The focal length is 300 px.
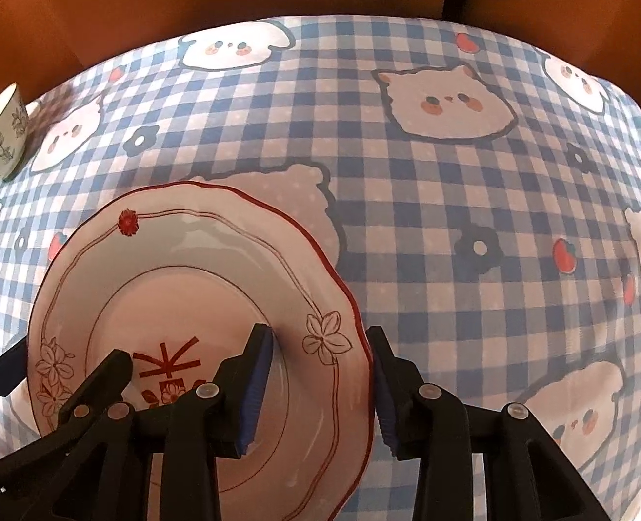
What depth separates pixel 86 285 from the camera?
127 mm

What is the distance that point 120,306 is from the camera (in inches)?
5.16

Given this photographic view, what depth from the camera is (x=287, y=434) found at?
0.106 m

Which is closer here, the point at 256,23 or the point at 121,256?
the point at 121,256

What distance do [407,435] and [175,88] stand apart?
0.851 ft

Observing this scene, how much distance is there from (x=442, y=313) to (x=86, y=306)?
0.186 metres

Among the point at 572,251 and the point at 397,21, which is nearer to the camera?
the point at 572,251

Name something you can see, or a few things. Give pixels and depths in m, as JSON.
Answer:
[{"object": "tablecloth", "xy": [489, 217], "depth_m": 0.147}]

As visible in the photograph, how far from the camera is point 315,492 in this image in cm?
8.3

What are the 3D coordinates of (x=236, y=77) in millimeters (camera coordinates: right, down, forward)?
(-62, -137, 189)

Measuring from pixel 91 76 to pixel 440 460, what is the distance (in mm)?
409

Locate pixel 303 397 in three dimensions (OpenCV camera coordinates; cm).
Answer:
(-0.7, 5.3, 10.7)

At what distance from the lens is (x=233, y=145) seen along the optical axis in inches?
6.58

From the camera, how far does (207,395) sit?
7.5 centimetres

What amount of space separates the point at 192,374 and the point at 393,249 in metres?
0.112

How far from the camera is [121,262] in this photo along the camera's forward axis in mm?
129

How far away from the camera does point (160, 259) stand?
132 millimetres

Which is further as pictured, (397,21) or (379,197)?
(397,21)
